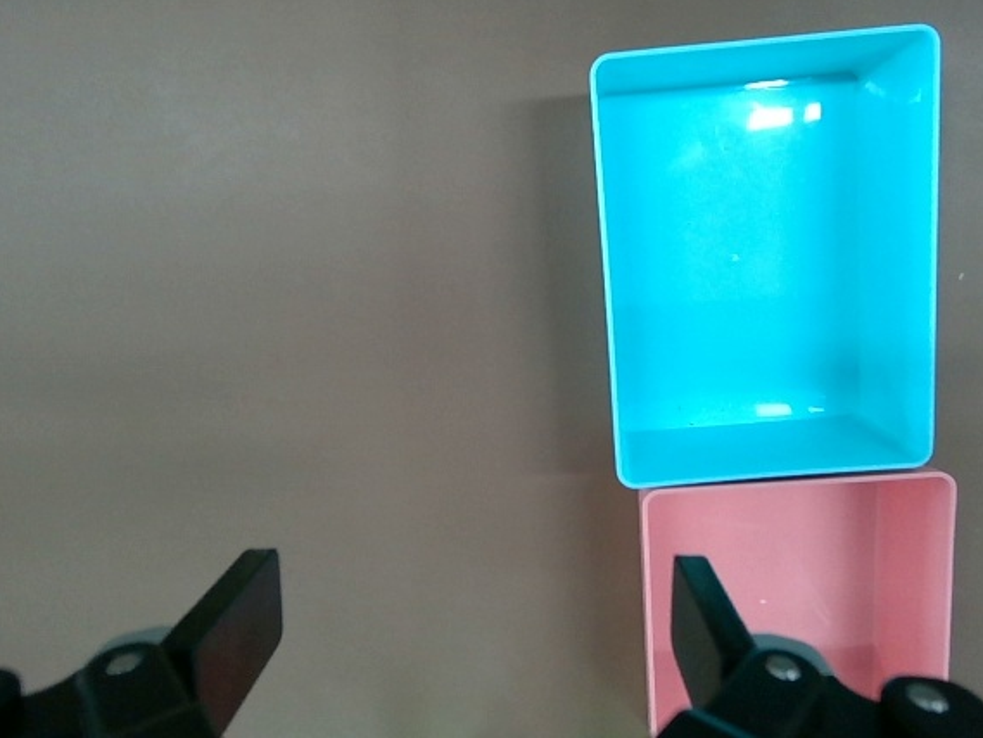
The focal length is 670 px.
Assess: is the blue bin at (769,166) narrow enough for a finger spread of 35 centimetres?
(A) No (B) Yes
B

Vertically in the frame, which direction is the blue bin at (769,166) from the pink bin at (830,564): down or up?
(A) up (B) down
A

